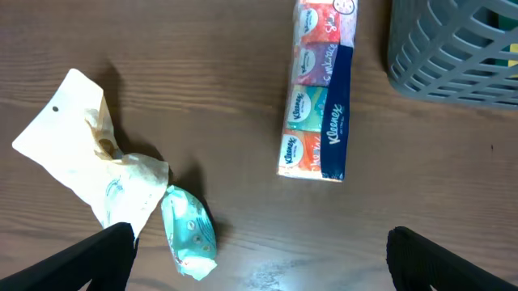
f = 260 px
How far must the arm move sideways so the gripper is aligned with the tissue pack at (319, 96)?
=> Estimate: 6.7 cm right.
Side offset from my fingertips to the small teal packet at (188, 230)?
=> Just about 8.6 cm left.
How far ahead of the fingertips, in the direction they point, is the tissue pack at (319, 96)?
=> The tissue pack at (319, 96) is 22.1 cm ahead.
Checking alignment with the cream paper bag at (73, 153): does the arm go left or right?
=> For the cream paper bag at (73, 153), it's left.
Quick check: fingertips to the cream paper bag at (73, 153), along the approach axis, how far?
=> Approx. 24.5 cm.
Along the line the hand is pointing, how far ahead of the fingertips does the small teal packet at (188, 230) lie?
=> 16.5 cm.
